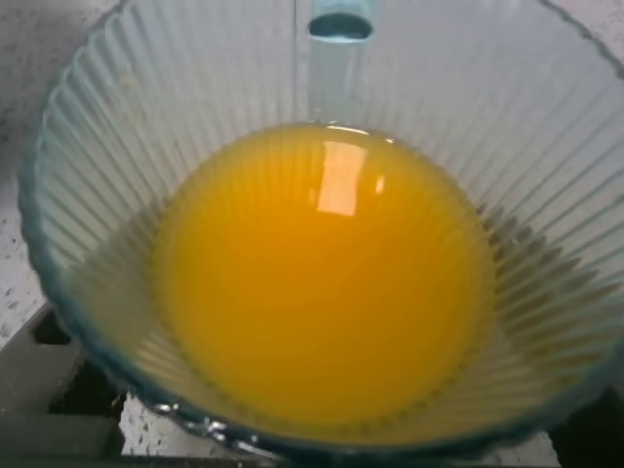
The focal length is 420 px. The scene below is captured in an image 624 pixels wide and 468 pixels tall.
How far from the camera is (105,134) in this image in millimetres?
100

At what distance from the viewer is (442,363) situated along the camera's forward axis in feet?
0.36

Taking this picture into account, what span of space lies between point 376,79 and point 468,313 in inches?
3.05

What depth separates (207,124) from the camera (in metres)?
0.13

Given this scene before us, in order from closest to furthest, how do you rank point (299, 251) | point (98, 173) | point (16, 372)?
point (16, 372)
point (98, 173)
point (299, 251)

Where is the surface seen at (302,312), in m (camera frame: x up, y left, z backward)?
(-0.021, 0.003, -0.111)

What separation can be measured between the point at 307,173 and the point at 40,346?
0.09 m

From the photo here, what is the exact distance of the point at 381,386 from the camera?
0.10m

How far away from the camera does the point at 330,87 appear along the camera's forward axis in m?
0.14

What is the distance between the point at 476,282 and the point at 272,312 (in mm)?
57

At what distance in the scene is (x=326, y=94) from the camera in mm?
141

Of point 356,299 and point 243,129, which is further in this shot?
point 243,129

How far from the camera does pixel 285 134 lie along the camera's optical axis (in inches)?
5.44

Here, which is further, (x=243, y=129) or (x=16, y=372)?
(x=243, y=129)

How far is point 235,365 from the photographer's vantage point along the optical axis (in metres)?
0.10

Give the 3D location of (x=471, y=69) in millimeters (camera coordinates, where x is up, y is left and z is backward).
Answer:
(48, -47, -127)

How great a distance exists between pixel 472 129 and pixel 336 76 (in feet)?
0.15
